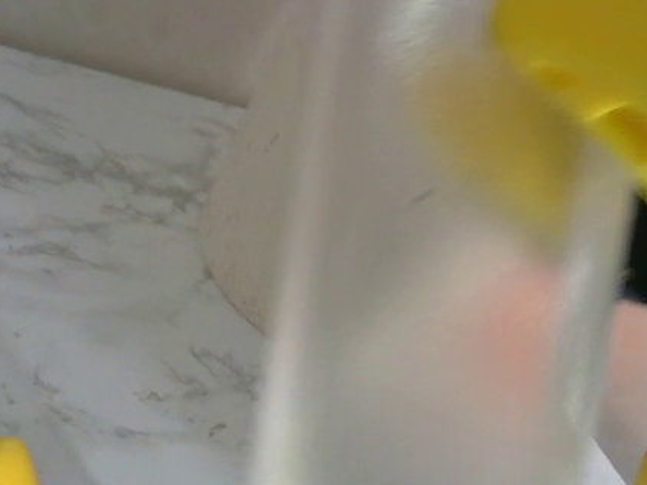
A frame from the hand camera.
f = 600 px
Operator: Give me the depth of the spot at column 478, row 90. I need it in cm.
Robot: Roughly 9.4 cm.
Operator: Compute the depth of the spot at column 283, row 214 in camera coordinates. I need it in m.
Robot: 0.398 m, roughly.
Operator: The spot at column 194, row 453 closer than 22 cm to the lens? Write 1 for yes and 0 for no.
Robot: 0
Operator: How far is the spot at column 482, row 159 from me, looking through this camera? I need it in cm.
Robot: Estimated at 9.5 cm.
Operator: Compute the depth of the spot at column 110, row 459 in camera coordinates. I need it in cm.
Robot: Roughly 30.9 cm.
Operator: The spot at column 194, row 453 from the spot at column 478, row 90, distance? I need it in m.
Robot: It's about 0.301 m.
